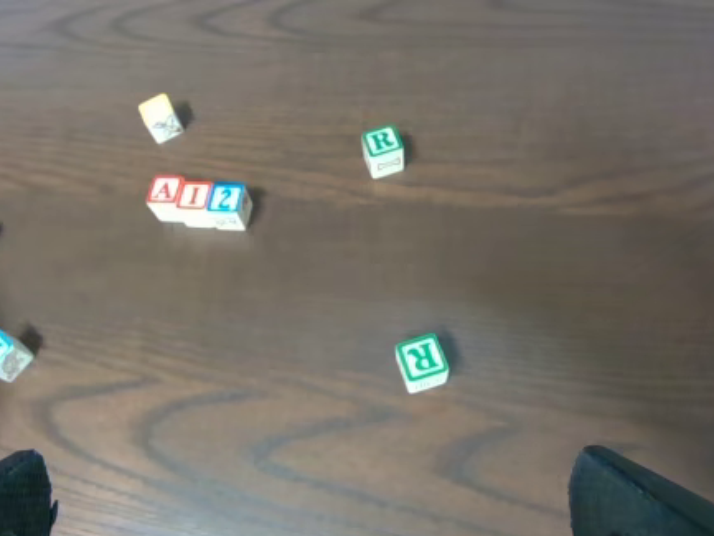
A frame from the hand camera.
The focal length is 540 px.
**Question:** How far must the arm move sideways so the gripper is aligned with the block at pixel (418, 353)?
(A) left: 8 centimetres
(B) right: 8 centimetres
**Answer:** (B) right: 8 centimetres

**Question:** How far does the TCP still need to travel forward to reach the level of the block at pixel (418, 353)?
(A) 26 centimetres
(B) 12 centimetres
**Answer:** (A) 26 centimetres

